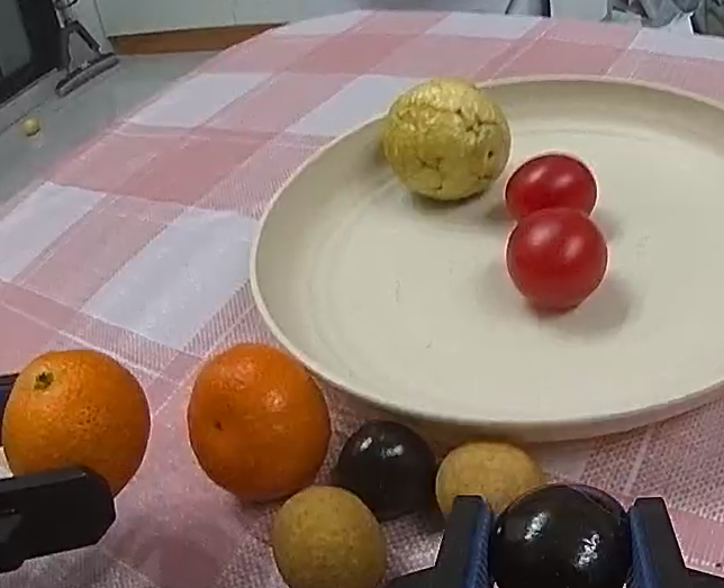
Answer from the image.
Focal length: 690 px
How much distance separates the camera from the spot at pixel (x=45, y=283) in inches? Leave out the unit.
13.9
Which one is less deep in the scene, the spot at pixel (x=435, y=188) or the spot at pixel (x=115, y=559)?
spot at pixel (x=115, y=559)
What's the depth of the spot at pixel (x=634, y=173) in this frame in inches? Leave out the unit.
11.3
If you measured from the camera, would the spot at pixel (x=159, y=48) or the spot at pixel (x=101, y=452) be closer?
spot at pixel (x=101, y=452)
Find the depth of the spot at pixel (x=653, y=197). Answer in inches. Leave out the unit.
10.7
